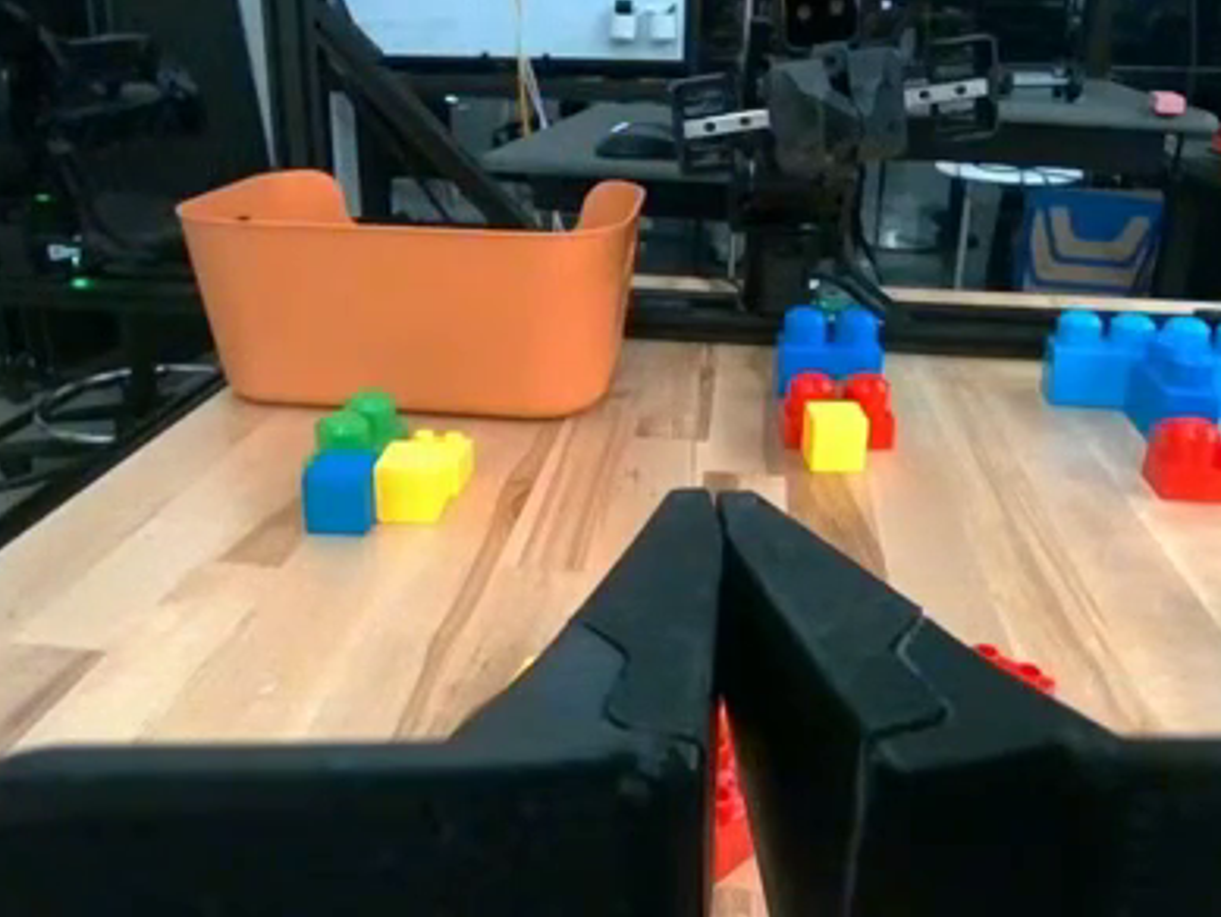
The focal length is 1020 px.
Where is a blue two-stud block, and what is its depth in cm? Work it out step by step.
Location: (1087, 356)
Edges: (1047, 356), (1134, 362)
Apparent size = √((1134 - 1047)² + (362 - 356)²) = 87 px
Physical size ≈ 5.3 cm
Distance = focal length × physical size / apparent size = 1020 × 5.3 / 87 = 62.1 cm
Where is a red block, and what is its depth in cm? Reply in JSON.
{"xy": [1206, 466], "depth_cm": 52.7}
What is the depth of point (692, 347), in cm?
75.8
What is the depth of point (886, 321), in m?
0.776
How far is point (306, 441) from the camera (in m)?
0.584
